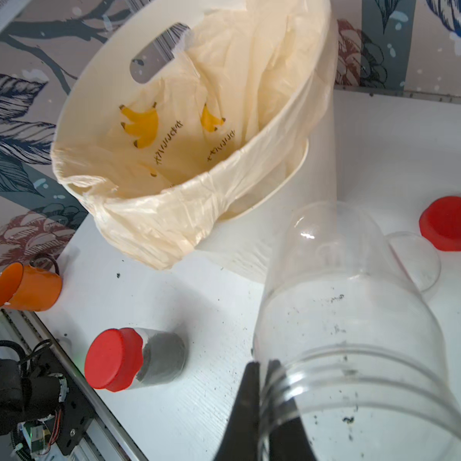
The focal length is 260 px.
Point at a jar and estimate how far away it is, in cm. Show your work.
Position in the image: (133, 357)
Edge pixels: (85, 359), (184, 359)
Size in the image = 184 - 85 = 99 px
Real size ≈ 13.6 cm
Depth = focal length · real size / size in the image = 260 · 13.6 / 99 = 35.7 cm
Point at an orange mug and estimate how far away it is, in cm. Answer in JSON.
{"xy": [28, 287], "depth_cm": 52.9}
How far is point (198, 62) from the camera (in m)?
0.33
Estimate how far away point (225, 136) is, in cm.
42.6
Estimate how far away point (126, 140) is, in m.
0.32
